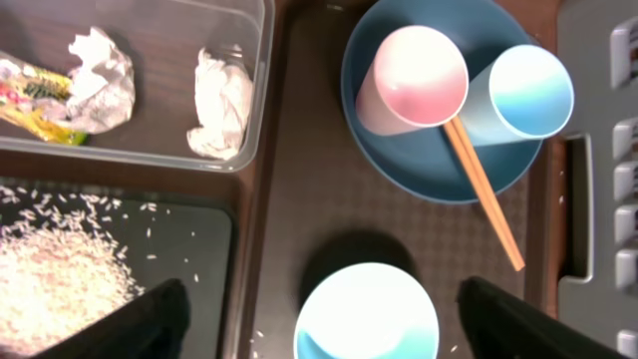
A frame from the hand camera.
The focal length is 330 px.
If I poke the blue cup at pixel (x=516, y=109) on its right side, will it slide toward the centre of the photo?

Yes.

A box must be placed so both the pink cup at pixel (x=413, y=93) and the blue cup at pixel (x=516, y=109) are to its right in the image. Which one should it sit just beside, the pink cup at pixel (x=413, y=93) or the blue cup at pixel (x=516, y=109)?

The pink cup.

